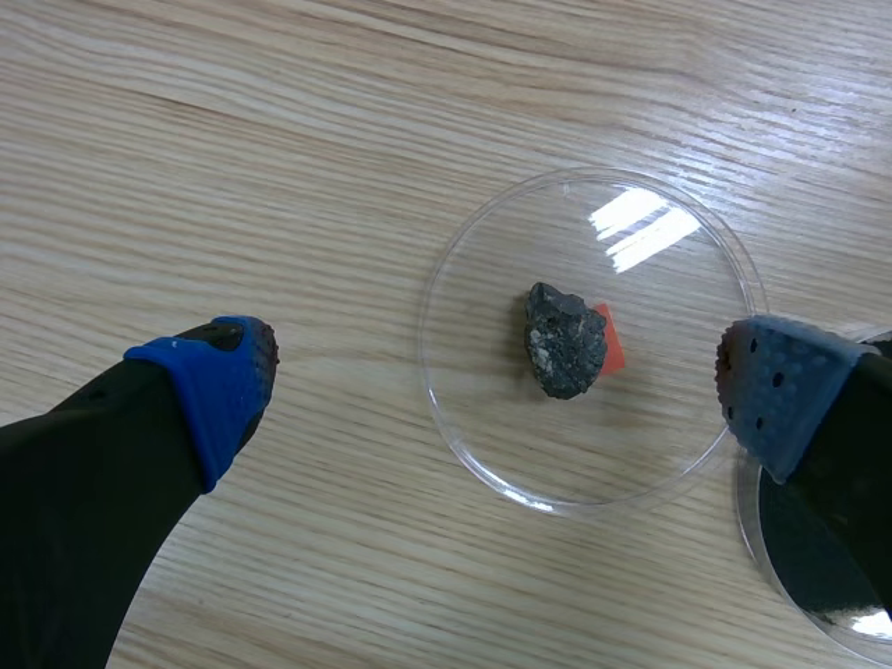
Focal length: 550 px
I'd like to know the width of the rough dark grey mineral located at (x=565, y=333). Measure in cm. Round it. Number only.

2

